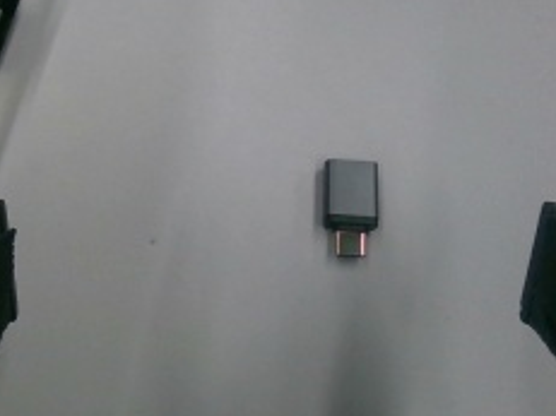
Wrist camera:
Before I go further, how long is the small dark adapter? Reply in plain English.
I'd put the small dark adapter at 26 mm.
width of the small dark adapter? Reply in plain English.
I'd say 14 mm.
